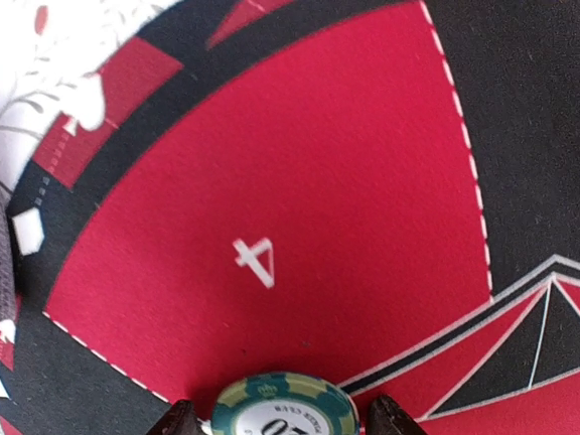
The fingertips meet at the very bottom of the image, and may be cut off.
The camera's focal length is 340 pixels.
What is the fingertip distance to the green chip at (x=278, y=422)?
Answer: ~1.0 cm.
